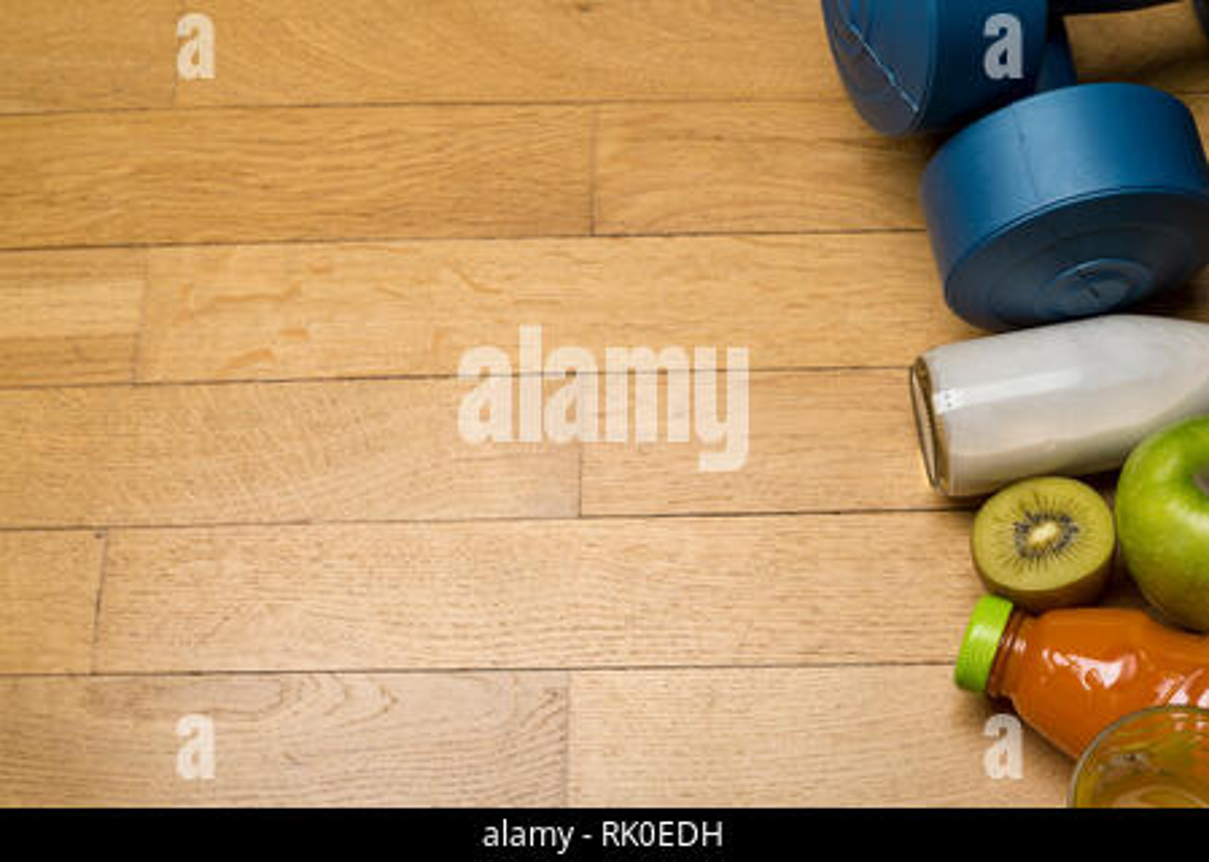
Checking: how far is the green bottle cap at pixel [981, 642] from my camera right now? (Unit: millimetres) A rough figure will do. Answer in a sentence.
Measured from the camera, the green bottle cap at pixel [981, 642] is 633 mm away.

Checking: how far is the kiwi half from my camera right now? (Unit: millimetres) A rough figure will do. Answer in a sentence.
Measured from the camera, the kiwi half is 641 mm away.

Checking: how far is pixel [792, 650] from my camera right now? (Unit: millimetres) A rough figure will do. Answer in a sentence.
Measured from the camera, pixel [792, 650] is 673 mm away.

Checking: how far is pixel [324, 375] from my camera right now? (Unit: millimetres) A rough figure will do. Answer in a sentence.
Measured from the camera, pixel [324, 375] is 722 mm away.

Checking: how far is pixel [908, 308] from my camera right now? (Unit: millimetres) A rough figure will do. Answer in a sentence.
Measured from the camera, pixel [908, 308] is 711 mm away.

Checking: how far is pixel [846, 400] from my camera right now? (Unit: millimetres) A rough figure will do. Answer in a sentence.
Measured from the camera, pixel [846, 400] is 701 mm away.

